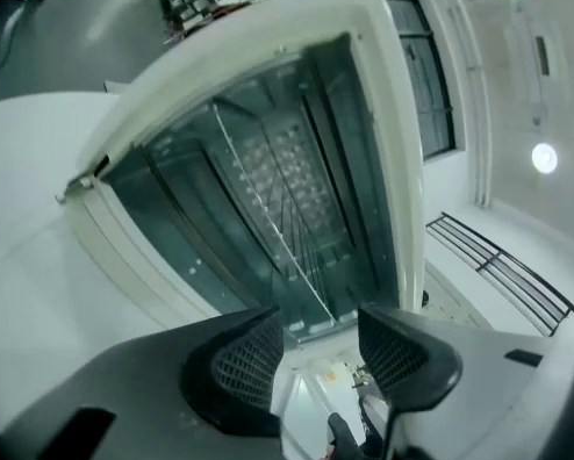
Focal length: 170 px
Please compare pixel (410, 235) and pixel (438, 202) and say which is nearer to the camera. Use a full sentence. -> Weighing pixel (410, 235) against pixel (438, 202) for camera distance, the nearer is pixel (410, 235).
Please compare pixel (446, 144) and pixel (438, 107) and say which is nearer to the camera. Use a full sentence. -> Weighing pixel (446, 144) against pixel (438, 107) for camera distance, the nearer is pixel (438, 107).
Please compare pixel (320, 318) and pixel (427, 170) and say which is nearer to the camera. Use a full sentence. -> Weighing pixel (320, 318) against pixel (427, 170) for camera distance, the nearer is pixel (320, 318).
